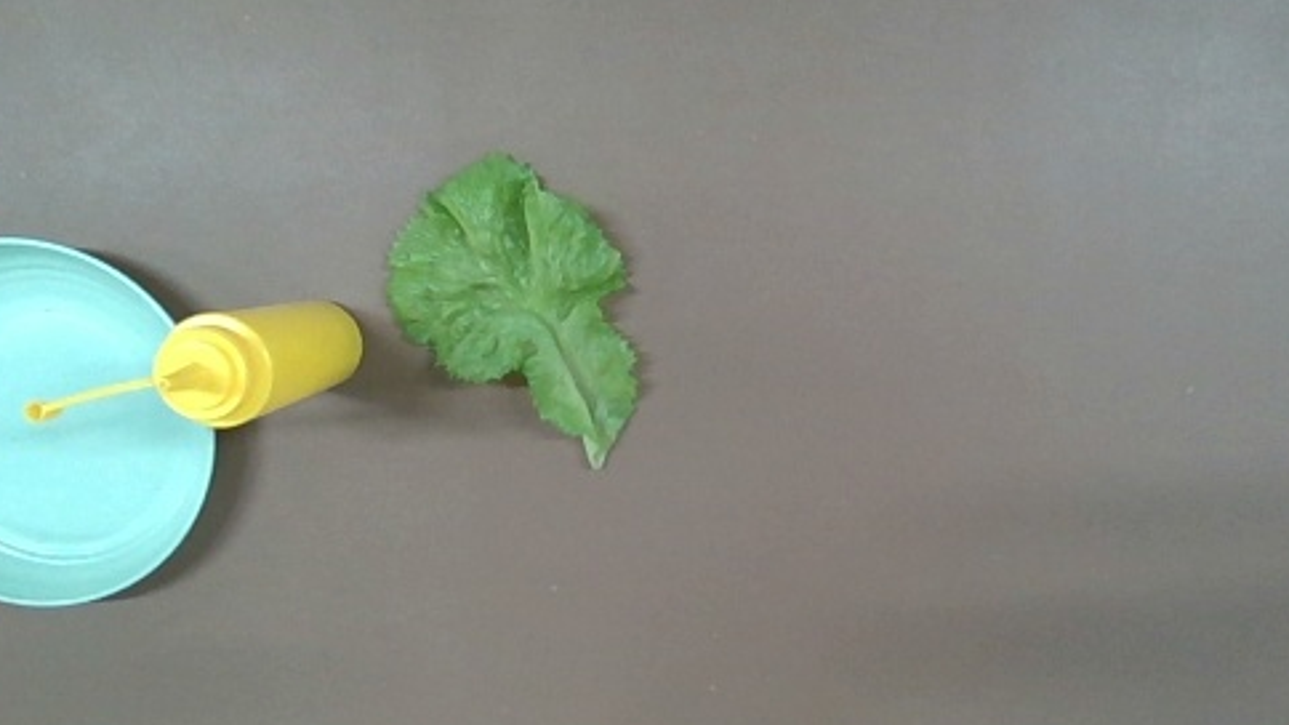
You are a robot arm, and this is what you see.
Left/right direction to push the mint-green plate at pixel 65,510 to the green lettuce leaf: right.
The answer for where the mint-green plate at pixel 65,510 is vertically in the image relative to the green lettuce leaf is down.
